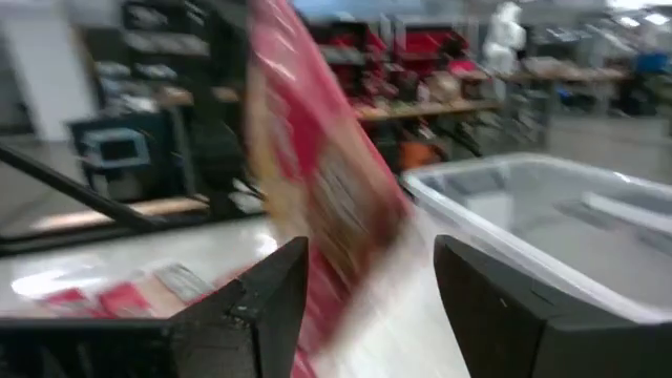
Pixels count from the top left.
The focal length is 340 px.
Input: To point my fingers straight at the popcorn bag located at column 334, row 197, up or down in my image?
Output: Up.
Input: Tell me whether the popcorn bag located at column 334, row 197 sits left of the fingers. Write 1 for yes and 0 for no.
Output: 1
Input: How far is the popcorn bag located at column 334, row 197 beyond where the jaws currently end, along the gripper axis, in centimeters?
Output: About 1.7cm.
